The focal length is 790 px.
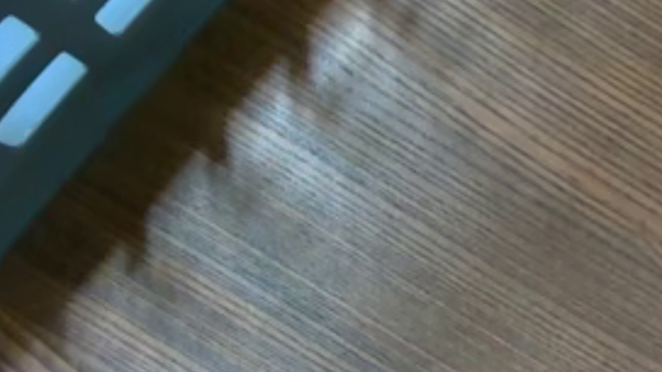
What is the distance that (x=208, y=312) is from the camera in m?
0.24

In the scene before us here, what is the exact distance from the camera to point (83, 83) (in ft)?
0.74

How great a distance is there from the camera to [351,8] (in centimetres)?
25.6

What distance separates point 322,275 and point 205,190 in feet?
0.15

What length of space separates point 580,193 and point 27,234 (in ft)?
0.55

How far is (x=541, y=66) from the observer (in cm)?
23.7

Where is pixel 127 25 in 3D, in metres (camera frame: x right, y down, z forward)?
(-0.050, -0.041, 0.223)

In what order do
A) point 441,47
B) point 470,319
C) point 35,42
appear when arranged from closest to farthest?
point 35,42, point 470,319, point 441,47

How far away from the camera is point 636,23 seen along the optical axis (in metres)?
0.23

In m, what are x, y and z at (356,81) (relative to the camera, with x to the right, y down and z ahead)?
(0.009, -0.032, 0.250)

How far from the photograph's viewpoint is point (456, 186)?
9.24 inches

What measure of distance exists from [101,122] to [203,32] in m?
0.04

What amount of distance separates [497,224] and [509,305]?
0.079ft

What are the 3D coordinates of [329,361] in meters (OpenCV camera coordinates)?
(0.000, 0.051, 0.231)

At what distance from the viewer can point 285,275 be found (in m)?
0.24

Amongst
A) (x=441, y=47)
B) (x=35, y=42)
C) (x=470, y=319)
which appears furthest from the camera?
(x=441, y=47)

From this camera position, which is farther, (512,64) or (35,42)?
(512,64)

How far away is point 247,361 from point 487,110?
10.3 cm

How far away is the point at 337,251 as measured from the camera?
0.783 feet

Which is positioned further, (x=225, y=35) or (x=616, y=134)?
(x=225, y=35)

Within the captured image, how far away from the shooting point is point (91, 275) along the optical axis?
25.5 centimetres

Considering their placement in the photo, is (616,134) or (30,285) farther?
(30,285)
